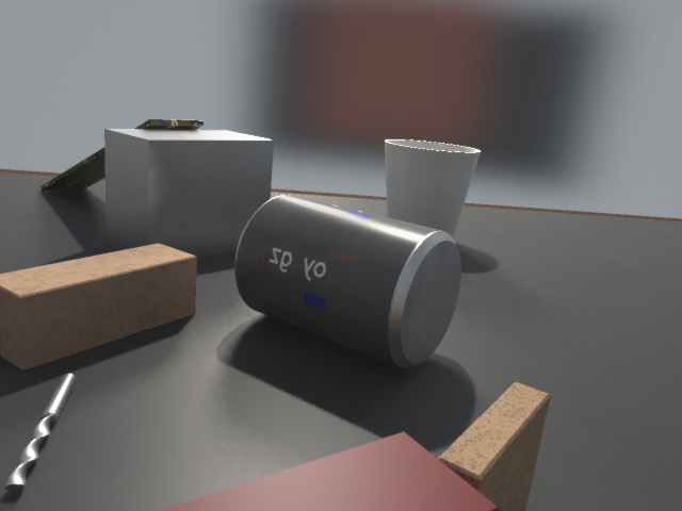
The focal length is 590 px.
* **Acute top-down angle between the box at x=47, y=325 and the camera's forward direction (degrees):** 33°
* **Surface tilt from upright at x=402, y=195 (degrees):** 8°
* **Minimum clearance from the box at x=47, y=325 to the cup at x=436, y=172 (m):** 0.251 m
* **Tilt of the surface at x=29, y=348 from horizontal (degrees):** 90°
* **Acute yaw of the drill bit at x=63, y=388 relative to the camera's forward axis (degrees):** 12°
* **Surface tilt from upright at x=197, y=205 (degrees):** 0°
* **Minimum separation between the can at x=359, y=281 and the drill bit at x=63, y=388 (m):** 0.101 m
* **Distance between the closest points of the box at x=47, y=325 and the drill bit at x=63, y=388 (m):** 0.023 m
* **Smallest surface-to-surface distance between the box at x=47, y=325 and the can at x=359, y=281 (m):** 0.024 m
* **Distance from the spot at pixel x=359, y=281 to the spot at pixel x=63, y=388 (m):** 0.139 m
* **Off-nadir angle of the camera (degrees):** 74°
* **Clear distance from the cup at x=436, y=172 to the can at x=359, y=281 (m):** 0.176 m
